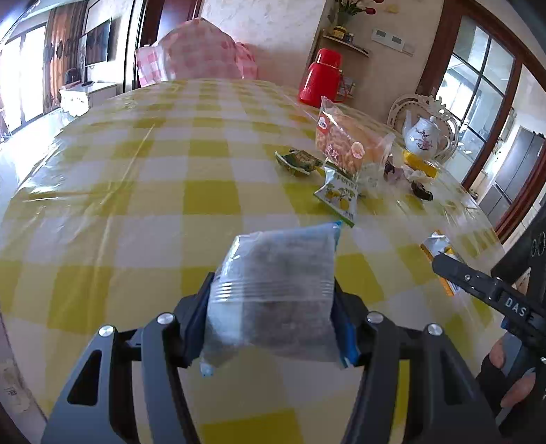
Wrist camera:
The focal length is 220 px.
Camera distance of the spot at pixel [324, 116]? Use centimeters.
26.3cm
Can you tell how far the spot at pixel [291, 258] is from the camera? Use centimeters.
9.2cm
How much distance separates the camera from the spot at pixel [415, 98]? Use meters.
1.090m
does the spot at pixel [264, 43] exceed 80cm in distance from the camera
yes
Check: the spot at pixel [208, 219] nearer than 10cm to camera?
no
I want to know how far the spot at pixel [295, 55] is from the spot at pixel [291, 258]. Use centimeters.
145.3cm
